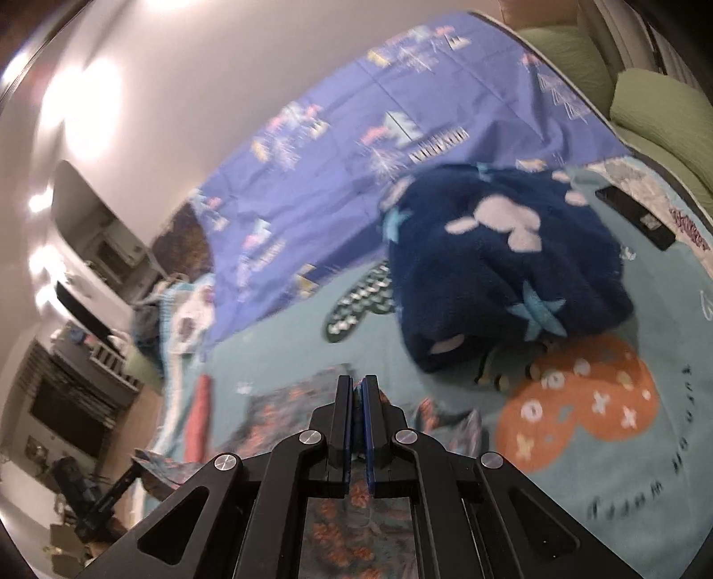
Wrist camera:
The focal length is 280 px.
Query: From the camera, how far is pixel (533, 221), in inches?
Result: 7.5
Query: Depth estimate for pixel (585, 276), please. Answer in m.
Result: 0.145
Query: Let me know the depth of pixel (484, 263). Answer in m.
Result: 0.185
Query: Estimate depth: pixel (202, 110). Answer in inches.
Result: 33.1
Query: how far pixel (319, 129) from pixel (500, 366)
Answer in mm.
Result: 921
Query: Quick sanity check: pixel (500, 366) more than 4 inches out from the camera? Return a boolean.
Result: True
